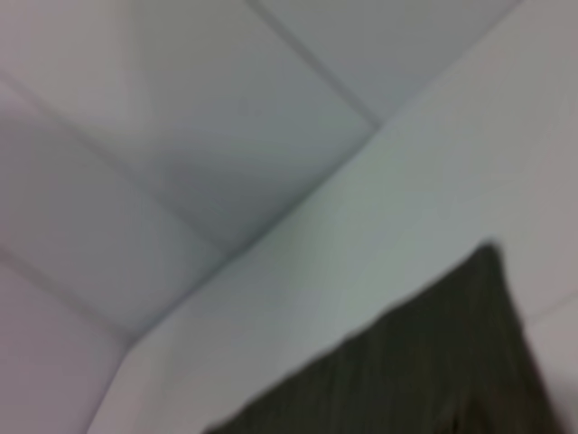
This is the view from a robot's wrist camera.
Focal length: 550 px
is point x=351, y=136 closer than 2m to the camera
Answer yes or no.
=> yes
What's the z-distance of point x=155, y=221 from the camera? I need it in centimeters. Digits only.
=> 106.6
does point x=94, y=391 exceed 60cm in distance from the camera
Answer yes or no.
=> yes
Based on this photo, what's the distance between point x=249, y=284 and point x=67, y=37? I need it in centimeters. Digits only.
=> 48.7
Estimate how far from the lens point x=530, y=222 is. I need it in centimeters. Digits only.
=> 43.3
